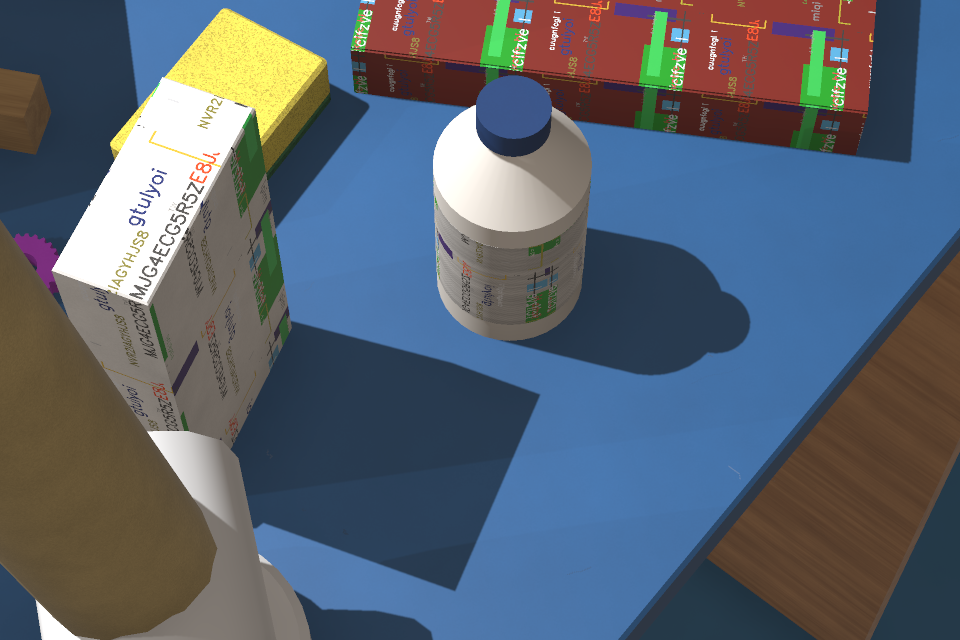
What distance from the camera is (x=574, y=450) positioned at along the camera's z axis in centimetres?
91.1

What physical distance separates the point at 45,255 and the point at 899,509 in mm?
792

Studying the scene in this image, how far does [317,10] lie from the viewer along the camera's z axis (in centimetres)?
102.2

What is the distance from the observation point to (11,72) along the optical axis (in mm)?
968

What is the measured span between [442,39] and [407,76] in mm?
25

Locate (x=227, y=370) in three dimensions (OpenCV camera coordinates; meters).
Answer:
(-0.103, 0.021, 0.866)

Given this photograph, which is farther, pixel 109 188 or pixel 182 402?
pixel 182 402

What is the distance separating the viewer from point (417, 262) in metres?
0.955

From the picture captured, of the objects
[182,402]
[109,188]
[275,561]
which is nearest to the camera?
[109,188]

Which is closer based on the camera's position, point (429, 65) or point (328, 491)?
point (328, 491)

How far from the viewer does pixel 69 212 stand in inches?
38.10

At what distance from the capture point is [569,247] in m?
0.885

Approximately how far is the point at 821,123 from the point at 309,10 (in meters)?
0.252

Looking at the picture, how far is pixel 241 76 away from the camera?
964mm

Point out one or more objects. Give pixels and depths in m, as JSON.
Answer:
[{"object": "box", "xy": [182, 266], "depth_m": 0.767}]

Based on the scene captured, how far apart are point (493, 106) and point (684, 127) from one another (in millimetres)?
176

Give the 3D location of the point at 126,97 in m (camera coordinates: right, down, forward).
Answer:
(-0.167, -0.105, 0.998)

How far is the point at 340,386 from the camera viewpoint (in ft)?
3.037
